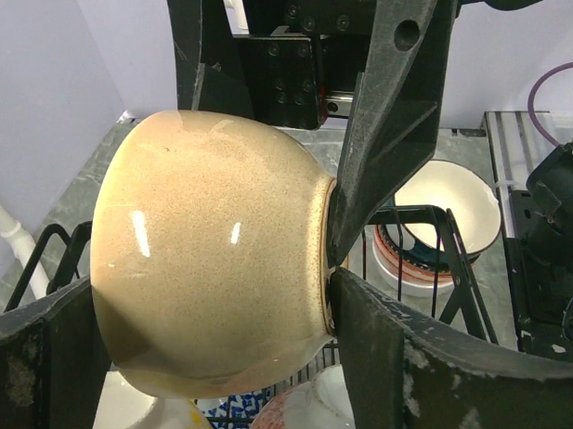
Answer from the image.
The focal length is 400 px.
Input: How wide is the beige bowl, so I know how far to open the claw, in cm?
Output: 7.0
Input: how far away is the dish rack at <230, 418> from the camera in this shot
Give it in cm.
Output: 38.1
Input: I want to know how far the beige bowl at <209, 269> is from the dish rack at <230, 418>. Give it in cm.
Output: 31.7
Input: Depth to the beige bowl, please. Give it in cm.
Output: 11.5
